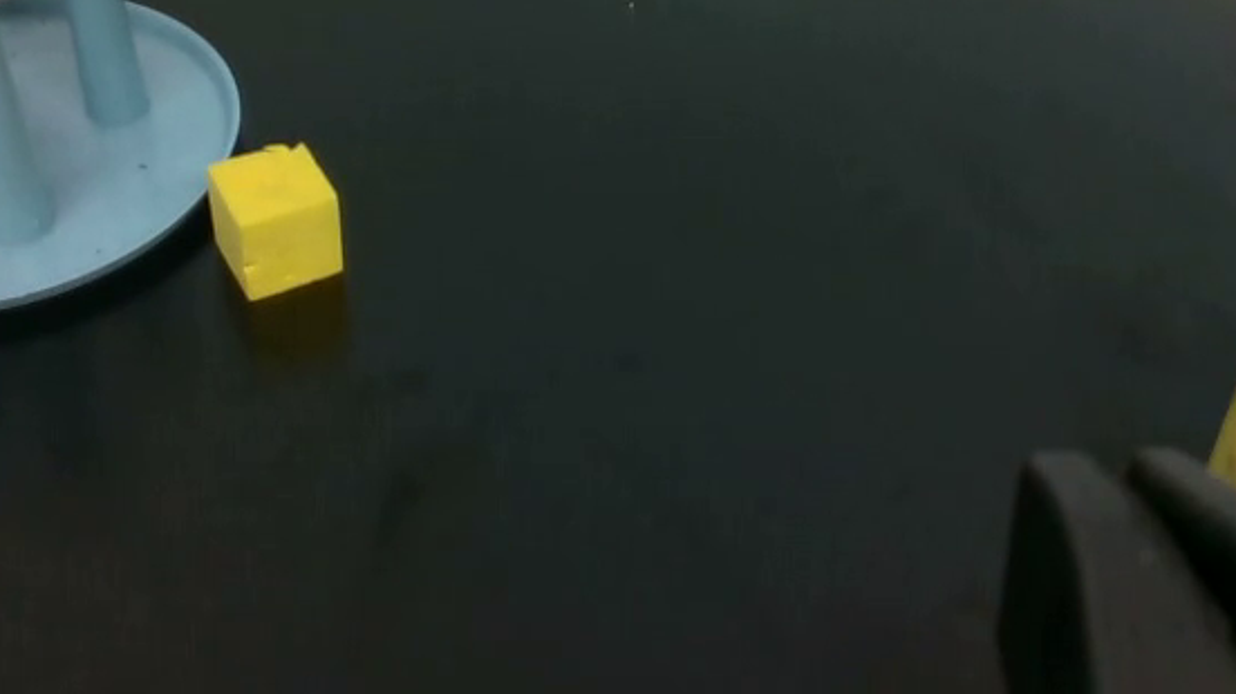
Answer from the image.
[request] Width across the yellow cube at 274,200, please. No need to be exact.
[reply] approximately 45 millimetres
[request] Range to the yellow cube at 274,200? No need to be exact.
[reply] approximately 440 millimetres
